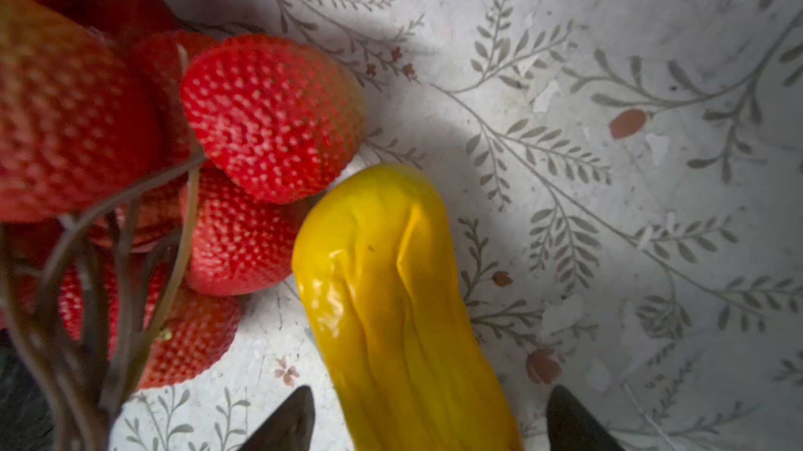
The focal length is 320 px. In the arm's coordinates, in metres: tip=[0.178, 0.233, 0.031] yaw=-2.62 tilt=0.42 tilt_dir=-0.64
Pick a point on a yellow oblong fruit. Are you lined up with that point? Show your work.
Yellow oblong fruit: pixel (411, 330)
Going straight down, the gripper lands at: (428, 404)
Error right in the image ≈ -0.001 m
Error up in the image ≈ 0.028 m
Image right, in the arm's axes = (cos(yaw), sin(yaw)) = (cos(-2.62), sin(-2.62)) = (-0.867, -0.498)
Image up, in the arm's axes = (-sin(yaw), cos(yaw)) = (0.498, -0.867)
Move = error right × image right + error up × image up = -0.001 × (-0.867, -0.498) + 0.028 × (0.498, -0.867) = (0.015, -0.024) m
Goal = tip + move = (0.178, 0.233) + (0.015, -0.024) = (0.193, 0.209) m
Length of the move = √(0.015² + (-0.024)²) = 0.028 m
Lined up (within 0.02 m)? 0.028 ≥ 0.02, so no
